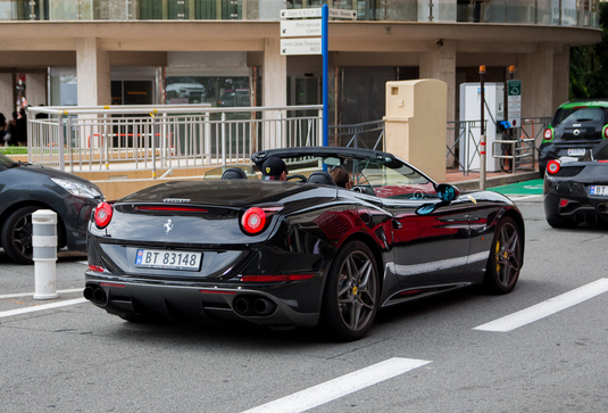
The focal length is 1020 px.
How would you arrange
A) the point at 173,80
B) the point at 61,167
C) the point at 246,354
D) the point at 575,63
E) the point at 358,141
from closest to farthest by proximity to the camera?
the point at 246,354, the point at 61,167, the point at 358,141, the point at 173,80, the point at 575,63

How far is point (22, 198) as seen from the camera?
1121 centimetres

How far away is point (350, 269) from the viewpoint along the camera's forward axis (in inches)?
273

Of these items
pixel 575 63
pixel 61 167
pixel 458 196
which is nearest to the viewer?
pixel 458 196

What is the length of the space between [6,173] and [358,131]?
47.1 feet

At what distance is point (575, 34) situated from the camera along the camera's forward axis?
34.7m

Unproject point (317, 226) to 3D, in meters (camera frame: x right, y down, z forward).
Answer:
(0.09, 0.13, 6.66)

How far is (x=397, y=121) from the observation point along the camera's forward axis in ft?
70.5

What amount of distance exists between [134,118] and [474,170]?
36.3 feet

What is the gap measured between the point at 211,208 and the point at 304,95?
28.9m

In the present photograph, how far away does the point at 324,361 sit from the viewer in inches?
254

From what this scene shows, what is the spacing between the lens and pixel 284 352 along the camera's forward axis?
22.1ft

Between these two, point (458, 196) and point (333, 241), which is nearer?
point (333, 241)

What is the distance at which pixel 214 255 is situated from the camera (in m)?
6.50

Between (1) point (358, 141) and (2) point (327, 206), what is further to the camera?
(1) point (358, 141)

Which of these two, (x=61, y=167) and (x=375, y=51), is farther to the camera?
(x=375, y=51)

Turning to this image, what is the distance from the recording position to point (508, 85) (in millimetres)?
25600

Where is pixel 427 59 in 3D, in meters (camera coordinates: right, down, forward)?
(4.07, -4.82, 33.41)

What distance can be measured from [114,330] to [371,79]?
30.2m

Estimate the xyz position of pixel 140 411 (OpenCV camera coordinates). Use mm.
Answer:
(-853, 1066, 5308)

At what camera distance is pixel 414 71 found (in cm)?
3713

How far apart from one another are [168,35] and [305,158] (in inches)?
927

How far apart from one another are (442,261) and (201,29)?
2394cm
